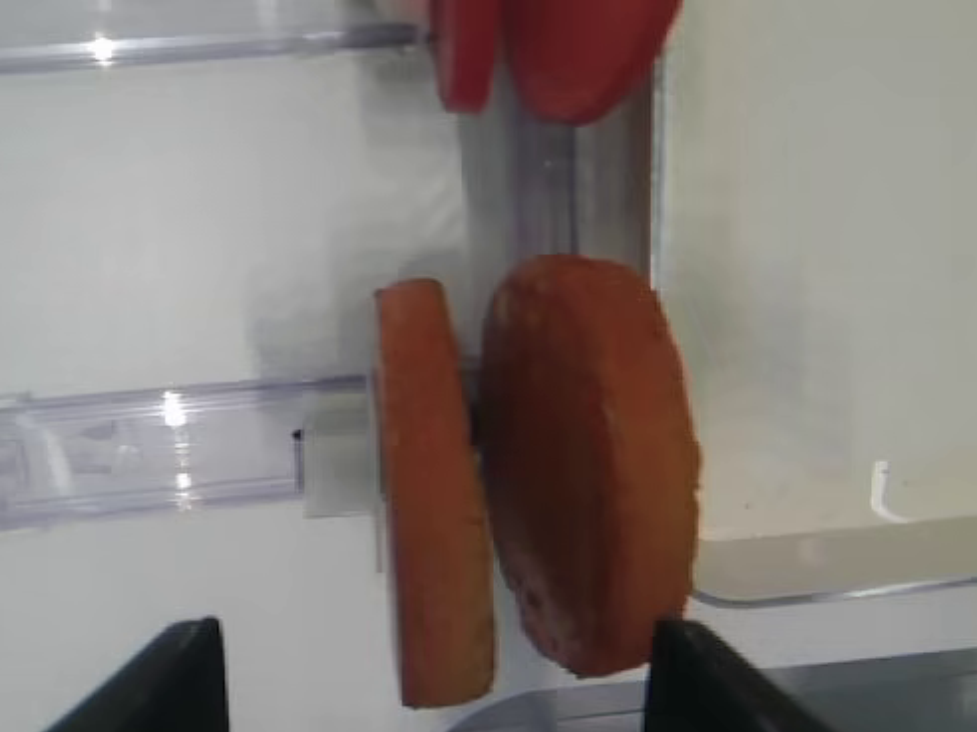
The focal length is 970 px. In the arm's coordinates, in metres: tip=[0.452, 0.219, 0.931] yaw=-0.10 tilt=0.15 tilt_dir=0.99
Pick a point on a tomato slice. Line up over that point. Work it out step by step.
Tomato slice: at (582, 54)
Going straight down, the gripper lands at: (413, 518)
Gap right in the picture ~ 0.034 m
Gap up in the picture ~ 0.082 m
Picture right, in the arm's axes = (cos(yaw), sin(yaw)) = (cos(-0.10), sin(-0.10)) = (0.995, -0.100)
Picture up, in the arm's axes = (-sin(yaw), cos(yaw)) = (0.100, 0.995)
Move = gap right * picture right + gap up * picture up = 0.034 * (0.995, -0.100) + 0.082 * (0.100, 0.995) = (0.042, 0.078) m
New position = tip + move = (0.452, 0.219) + (0.042, 0.078) = (0.494, 0.297) m
Distance to move = sqrt(0.042**2 + 0.078**2) = 0.089 m
Lined up before moving (within 0.02 m)? 0.089 >= 0.02, so no
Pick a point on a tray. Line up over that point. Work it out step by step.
Tray: at (860, 180)
Going straight down, the gripper lands at: (413, 518)
Gap right in the picture ~ 0.125 m
Gap up in the picture ~ 0.059 m
Picture right, in the arm's axes = (cos(yaw), sin(yaw)) = (cos(-0.10), sin(-0.10)) = (0.995, -0.100)
Picture up, in the arm's axes = (-sin(yaw), cos(yaw)) = (0.100, 0.995)
Move = gap right * picture right + gap up * picture up = 0.125 * (0.995, -0.100) + 0.059 * (0.100, 0.995) = (0.130, 0.046) m
New position = tip + move = (0.452, 0.219) + (0.130, 0.046) = (0.582, 0.265) m
Distance to move = sqrt(0.130**2 + 0.046**2) = 0.138 m
Lined up before moving (within 0.02 m)? 0.138 >= 0.02, so no
